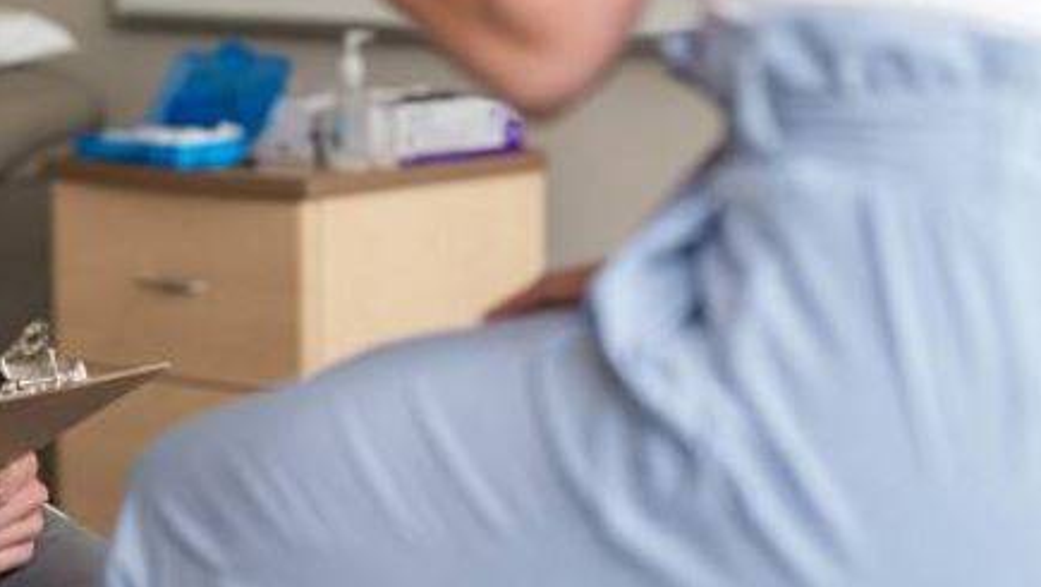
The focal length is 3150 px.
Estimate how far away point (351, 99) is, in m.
4.30
